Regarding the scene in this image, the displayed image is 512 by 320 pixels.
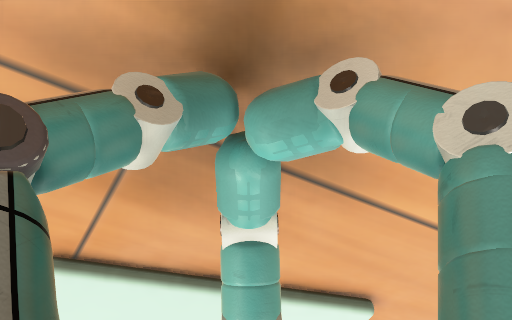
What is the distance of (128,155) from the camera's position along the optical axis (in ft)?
0.277

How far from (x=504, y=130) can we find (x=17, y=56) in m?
0.103

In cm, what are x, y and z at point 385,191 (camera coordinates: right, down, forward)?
(4.1, 1.0, 15.1)

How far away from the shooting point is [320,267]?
18.3 cm

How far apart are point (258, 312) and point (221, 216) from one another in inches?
0.96

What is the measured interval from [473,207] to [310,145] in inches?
1.57

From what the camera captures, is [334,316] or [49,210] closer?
[49,210]

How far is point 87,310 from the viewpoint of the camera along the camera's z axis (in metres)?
0.186

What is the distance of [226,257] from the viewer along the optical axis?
0.385 ft

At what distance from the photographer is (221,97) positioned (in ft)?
0.326

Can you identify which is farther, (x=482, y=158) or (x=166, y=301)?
(x=166, y=301)

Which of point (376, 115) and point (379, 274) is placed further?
point (379, 274)

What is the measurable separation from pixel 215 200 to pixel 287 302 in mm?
61

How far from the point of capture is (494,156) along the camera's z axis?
64mm

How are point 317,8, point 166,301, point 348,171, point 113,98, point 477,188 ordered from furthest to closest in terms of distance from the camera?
1. point 166,301
2. point 348,171
3. point 317,8
4. point 113,98
5. point 477,188

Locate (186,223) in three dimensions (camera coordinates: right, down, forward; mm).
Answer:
(-23, 21, 161)

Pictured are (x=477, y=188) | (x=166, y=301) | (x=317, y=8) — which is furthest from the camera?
(x=166, y=301)

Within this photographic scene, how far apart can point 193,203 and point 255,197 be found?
0.048 metres

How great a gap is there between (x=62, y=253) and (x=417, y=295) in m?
0.141

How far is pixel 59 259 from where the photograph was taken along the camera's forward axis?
0.170m

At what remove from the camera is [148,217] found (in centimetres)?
15.8

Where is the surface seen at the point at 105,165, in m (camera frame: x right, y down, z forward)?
(-0.025, 0.001, 0.081)

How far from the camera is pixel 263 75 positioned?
0.387 feet
